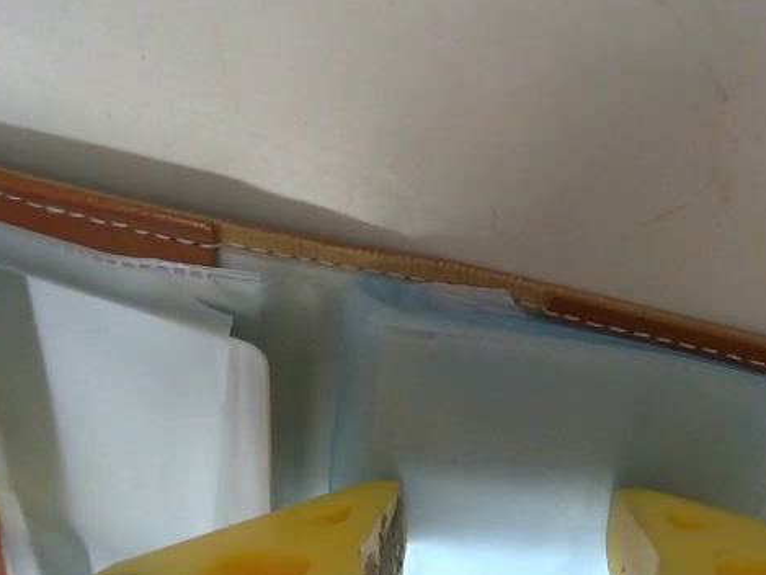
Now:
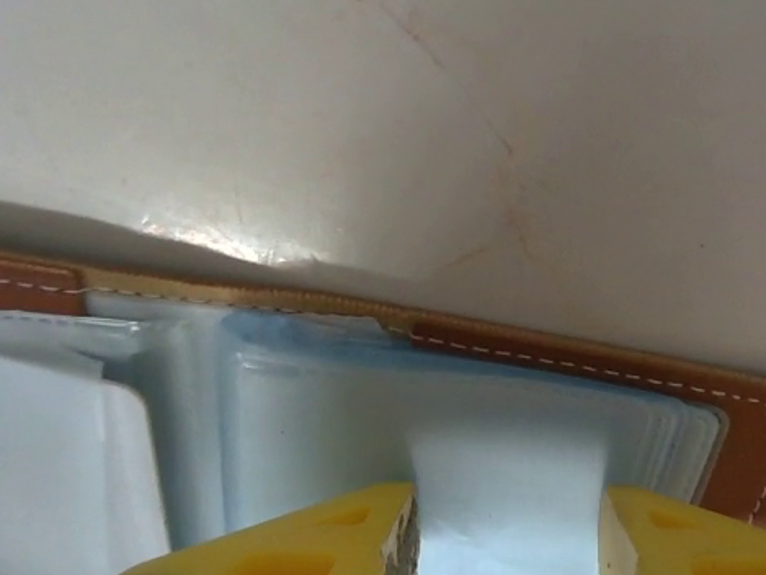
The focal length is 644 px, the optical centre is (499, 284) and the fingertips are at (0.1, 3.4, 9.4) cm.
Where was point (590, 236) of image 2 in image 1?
out of view
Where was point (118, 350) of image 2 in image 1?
[247, 304]
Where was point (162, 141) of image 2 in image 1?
[341, 91]
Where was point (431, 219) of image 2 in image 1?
[624, 176]
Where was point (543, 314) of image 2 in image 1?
[735, 285]
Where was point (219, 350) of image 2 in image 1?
[348, 312]
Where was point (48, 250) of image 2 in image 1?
[195, 207]
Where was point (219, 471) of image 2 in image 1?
[330, 441]
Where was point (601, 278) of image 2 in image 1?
out of view
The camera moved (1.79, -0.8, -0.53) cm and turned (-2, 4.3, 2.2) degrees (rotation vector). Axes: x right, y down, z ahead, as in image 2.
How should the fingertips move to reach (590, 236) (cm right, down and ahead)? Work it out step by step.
In image 1: out of view, so can't triangulate
Depth ≈ 8.2 cm
Right of the camera = (x - centre x) · depth / focal length = (590 - 499) · 8.2 / 644 = 1.2 cm
Down from the camera = (y - centre y) · depth / focal length = (236 - 284) · 8.2 / 644 = -0.6 cm
Offset = (right, down, depth) - fingertips = (1.2, -0.6, 8.2) - (0.1, 3.4, 9.4) = (1.1, -4.0, -1.2) cm
Is that point where the fingertips would close? no
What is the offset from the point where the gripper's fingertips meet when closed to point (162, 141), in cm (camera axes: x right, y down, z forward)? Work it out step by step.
In image 1: (341, 91)
Lens distortion: small
Corrected for the turn = (341, 91) rotated by (2, -4.3, -2.2) degrees = (279, 69)
Disparity in x = 279 - 162 = 117 px
Pixels from centre = 279 - 499 = -220 px
Depth = (focal length · move right - pixels from centre · move ahead) / disparity = (644 · 1.79 - (-220) · (-0.53)) / 117 = (1152.76 - 116.6) / 117 = 1036.16 / 117 = 8.9 cm
Right of the camera = (x - centre x) · depth / focal length = (162 - 499) · 8.9 / 644 = -4.7 cm
Down from the camera = (y - centre y) · depth / focal length = (141 - 284) · 8.9 / 644 = -2.0 cm
Offset = (right, down, depth) - fingertips = (-4.7, -2.0, 8.9) - (0.1, 3.4, 9.4) = (-4.8, -5.4, -0.5) cm
Is that point where the fingertips would close? no
